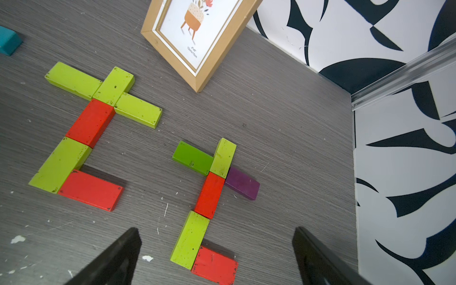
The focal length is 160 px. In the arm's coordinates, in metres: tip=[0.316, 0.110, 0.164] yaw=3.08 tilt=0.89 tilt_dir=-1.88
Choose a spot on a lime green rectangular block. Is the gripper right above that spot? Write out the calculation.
Lime green rectangular block: pixel (186, 248)
Going straight down, the gripper lands at: (190, 222)
Offset right in the image ~ -0.003 m
Offset up in the image ~ -0.029 m
Image right, in the arm's axes = (cos(yaw), sin(yaw)) = (cos(3.08), sin(3.08)) = (-0.998, 0.062)
Image up, in the arm's axes = (-sin(yaw), cos(yaw)) = (-0.062, -0.998)
Move = offset right * image right + offset up * image up = -0.003 * (-0.998, 0.062) + (-0.029) * (-0.062, -0.998) = (0.005, 0.029) m
New position = tip + move = (0.316, 0.110) + (0.005, 0.029) = (0.321, 0.139) m
Distance to move = sqrt(0.005**2 + 0.029**2) = 0.029 m
Lined up (within 0.02 m)? 0.029 >= 0.02, so no
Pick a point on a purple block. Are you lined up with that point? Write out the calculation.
Purple block: pixel (238, 180)
Going straight down, the gripper lands at: (190, 222)
Offset right in the image ~ 0.073 m
Offset up in the image ~ 0.058 m
Image right, in the arm's axes = (cos(yaw), sin(yaw)) = (cos(3.08), sin(3.08)) = (-0.998, 0.062)
Image up, in the arm's axes = (-sin(yaw), cos(yaw)) = (-0.062, -0.998)
Move = offset right * image right + offset up * image up = 0.073 * (-0.998, 0.062) + 0.058 * (-0.062, -0.998) = (-0.076, -0.053) m
New position = tip + move = (0.316, 0.110) + (-0.076, -0.053) = (0.240, 0.057) m
Distance to move = sqrt((-0.076)**2 + (-0.053)**2) = 0.093 m
Lined up (within 0.02 m)? 0.093 >= 0.02, so no
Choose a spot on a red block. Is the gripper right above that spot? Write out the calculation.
Red block: pixel (87, 189)
Going straight down, the gripper lands at: (190, 222)
Offset right in the image ~ -0.126 m
Offset up in the image ~ 0.035 m
Image right, in the arm's axes = (cos(yaw), sin(yaw)) = (cos(3.08), sin(3.08)) = (-0.998, 0.062)
Image up, in the arm's axes = (-sin(yaw), cos(yaw)) = (-0.062, -0.998)
Move = offset right * image right + offset up * image up = -0.126 * (-0.998, 0.062) + 0.035 * (-0.062, -0.998) = (0.124, -0.043) m
New position = tip + move = (0.316, 0.110) + (0.124, -0.043) = (0.440, 0.067) m
Distance to move = sqrt(0.124**2 + (-0.043)**2) = 0.131 m
Lined up (within 0.02 m)? 0.131 >= 0.02, so no
